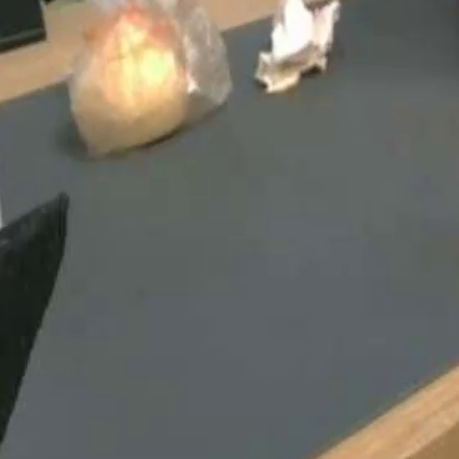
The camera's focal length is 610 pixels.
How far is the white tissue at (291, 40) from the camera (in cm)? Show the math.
Real span: about 4.6 cm
Opposite edges: (271, 34), (328, 53)
Span in the image = sqrt((328 - 271)^2 + (53 - 34)^2) = 60 px
Depth = focal length * real span / span in the image = 610 * 4.6 / 60 = 46.8 cm
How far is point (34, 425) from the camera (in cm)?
22.6
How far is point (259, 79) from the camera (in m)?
0.45
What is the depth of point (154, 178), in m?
0.36
